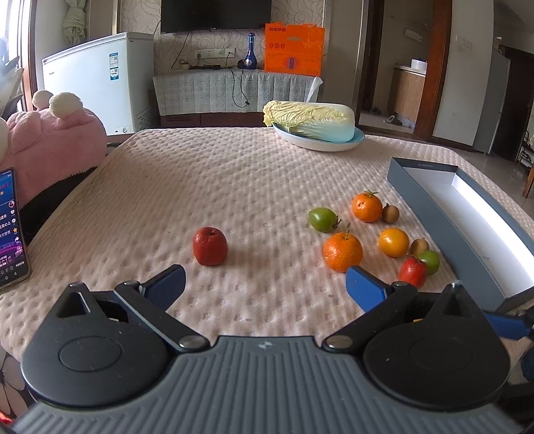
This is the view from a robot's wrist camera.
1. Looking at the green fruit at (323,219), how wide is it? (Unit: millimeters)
35 millimeters.
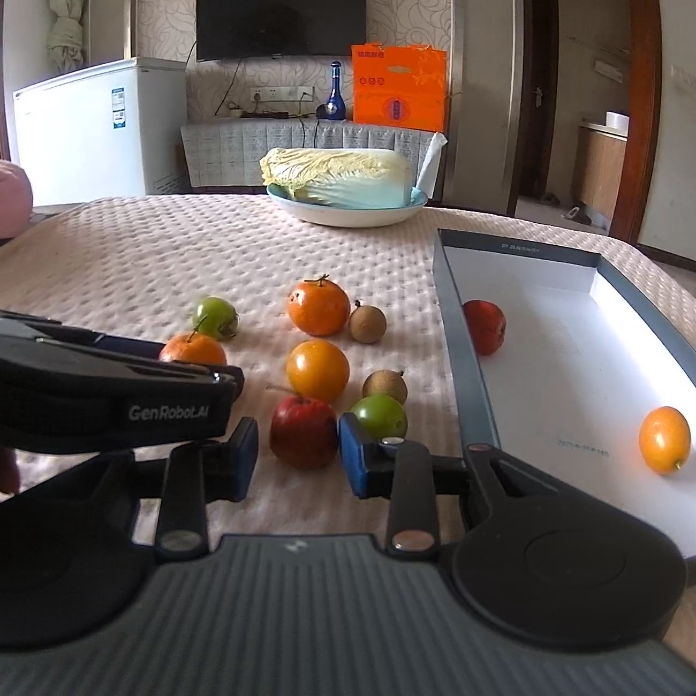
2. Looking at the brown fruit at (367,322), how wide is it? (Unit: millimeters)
24 millimeters.
